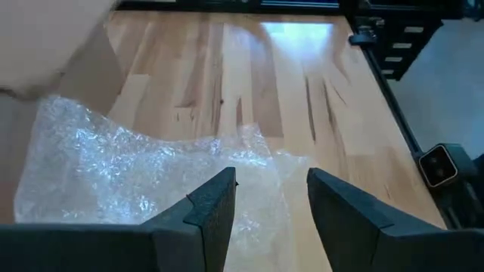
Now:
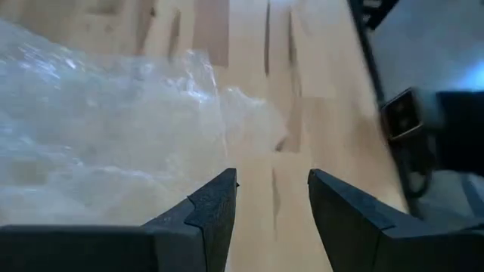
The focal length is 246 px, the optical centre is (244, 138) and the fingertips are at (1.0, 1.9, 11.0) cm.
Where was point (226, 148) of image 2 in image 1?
[285, 200]
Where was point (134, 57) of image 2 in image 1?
[209, 138]
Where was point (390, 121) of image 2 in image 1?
[427, 171]
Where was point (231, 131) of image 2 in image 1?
[285, 185]
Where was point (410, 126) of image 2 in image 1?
[447, 175]
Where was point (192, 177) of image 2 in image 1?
[264, 227]
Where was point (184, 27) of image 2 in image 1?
[245, 109]
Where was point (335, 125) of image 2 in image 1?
[378, 178]
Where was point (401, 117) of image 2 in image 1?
[437, 168]
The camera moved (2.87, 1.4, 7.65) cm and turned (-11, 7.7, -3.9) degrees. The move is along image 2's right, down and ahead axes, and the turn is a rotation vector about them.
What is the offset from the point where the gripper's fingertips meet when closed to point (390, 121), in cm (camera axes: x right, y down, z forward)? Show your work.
In image 1: (427, 171)
Lens distortion: small, but the parallax is too slight for a reliable depth
Depth by eye ≈ 27.7 cm
Right of the camera ≈ 16.7 cm
Down from the camera ≈ -2.0 cm
From the fingertips = (right, down, depth) − fingertips = (16.7, -2.0, 27.7) − (1.0, 1.9, 11.0) = (15.7, -3.9, 16.7) cm
Between the fingers? no
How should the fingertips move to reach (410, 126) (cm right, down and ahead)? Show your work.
In image 1: (447, 175)
Lens distortion: small
With the camera's turn undone = (447, 175) rotated by (11, -7.7, 3.9) degrees = (393, 137)
Parallax in x = 393 − 410 = -17 px
Pixels from centre = 393 − 244 = 149 px
Depth = (focal length × move right − pixels from centre × move ahead) / parallax = (246 × 2.87 − 149 × 7.65) / (-17) = (706.02 − 1139.85) / (-17) = -433.83 / (-17) = 25.5 cm
Right of the camera ≈ 17.5 cm
Down from the camera ≈ -1.3 cm
From the fingertips = (right, down, depth) − fingertips = (17.5, -1.3, 25.5) − (1.0, 1.9, 11.0) = (16.5, -3.2, 14.5) cm
Between the fingers? no
